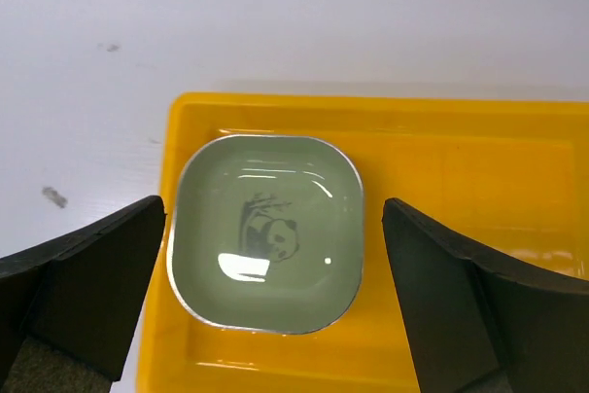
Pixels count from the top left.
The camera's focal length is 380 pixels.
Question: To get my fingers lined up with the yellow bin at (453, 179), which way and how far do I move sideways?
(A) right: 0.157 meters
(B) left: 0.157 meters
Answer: (A)

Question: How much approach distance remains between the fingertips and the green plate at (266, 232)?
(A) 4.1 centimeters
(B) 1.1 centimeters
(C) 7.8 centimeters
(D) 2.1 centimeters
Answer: (C)

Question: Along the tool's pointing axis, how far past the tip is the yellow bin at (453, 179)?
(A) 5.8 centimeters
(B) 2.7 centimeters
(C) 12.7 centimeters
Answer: (C)

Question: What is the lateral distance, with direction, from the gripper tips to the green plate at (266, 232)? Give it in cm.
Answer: Left: 1.2 centimeters.

